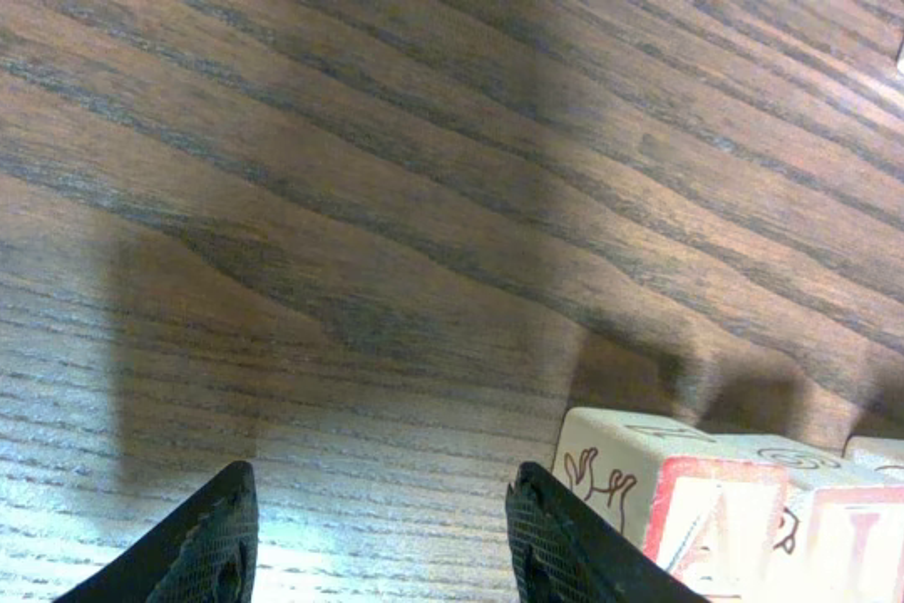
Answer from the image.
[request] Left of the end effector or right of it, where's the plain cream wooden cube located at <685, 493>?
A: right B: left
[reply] A
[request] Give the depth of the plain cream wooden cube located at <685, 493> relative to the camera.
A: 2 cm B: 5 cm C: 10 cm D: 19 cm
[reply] C
